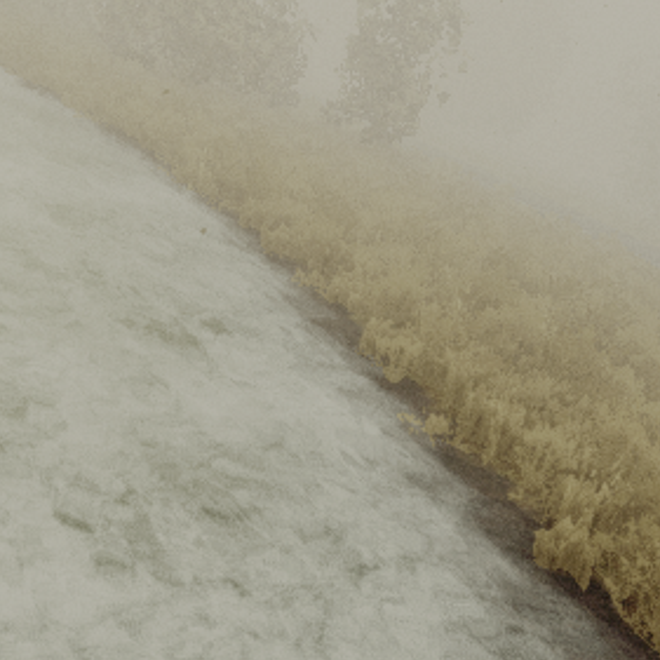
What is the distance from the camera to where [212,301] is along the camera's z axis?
23.4 feet

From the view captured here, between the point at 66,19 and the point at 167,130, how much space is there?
1130cm

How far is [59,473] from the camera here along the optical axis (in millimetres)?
4208

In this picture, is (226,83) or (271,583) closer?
(271,583)

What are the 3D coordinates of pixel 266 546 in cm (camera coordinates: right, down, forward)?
(-35, 117, 422)

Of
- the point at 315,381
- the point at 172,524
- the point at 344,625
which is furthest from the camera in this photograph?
the point at 315,381

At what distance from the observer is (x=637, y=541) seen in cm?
444

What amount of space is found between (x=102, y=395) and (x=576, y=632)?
10.7 ft

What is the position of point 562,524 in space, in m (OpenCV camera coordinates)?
(1.45, 1.20, 4.81)

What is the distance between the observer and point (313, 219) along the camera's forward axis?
358 inches

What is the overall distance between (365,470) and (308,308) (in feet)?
9.04

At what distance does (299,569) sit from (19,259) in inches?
162

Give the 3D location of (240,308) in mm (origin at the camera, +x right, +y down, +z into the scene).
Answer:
(-857, -224, 7160)

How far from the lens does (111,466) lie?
4437 millimetres

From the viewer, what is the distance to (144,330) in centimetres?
613

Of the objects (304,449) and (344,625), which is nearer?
(344,625)

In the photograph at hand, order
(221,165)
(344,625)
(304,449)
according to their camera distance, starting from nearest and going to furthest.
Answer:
(344,625), (304,449), (221,165)

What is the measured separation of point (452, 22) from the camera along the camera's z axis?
19.0 metres

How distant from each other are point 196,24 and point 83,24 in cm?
833

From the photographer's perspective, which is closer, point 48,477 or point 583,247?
point 48,477

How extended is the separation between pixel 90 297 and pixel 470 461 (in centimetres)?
342

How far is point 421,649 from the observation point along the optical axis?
12.7 ft

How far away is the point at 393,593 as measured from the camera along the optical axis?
4.16m
